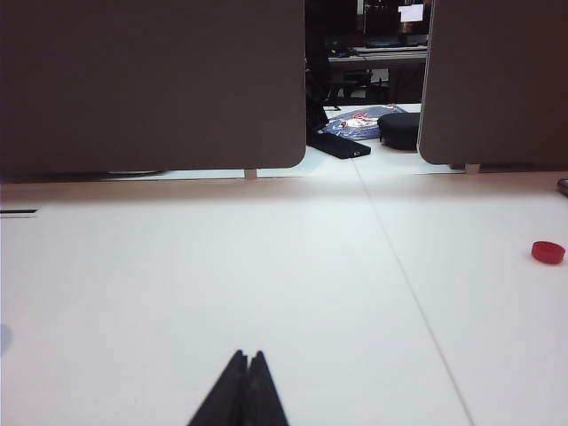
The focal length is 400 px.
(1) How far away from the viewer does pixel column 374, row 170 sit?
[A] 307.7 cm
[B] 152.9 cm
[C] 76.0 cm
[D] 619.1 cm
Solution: [C]
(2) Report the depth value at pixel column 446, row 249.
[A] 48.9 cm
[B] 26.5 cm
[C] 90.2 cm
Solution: [A]
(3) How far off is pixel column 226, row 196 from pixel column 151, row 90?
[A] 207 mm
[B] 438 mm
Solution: [A]
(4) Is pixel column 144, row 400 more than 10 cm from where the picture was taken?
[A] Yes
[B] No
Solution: [A]
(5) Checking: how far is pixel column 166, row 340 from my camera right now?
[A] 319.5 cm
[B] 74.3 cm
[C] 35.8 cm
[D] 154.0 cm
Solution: [C]
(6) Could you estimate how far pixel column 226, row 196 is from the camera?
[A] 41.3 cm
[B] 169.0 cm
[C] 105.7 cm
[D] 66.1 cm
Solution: [D]
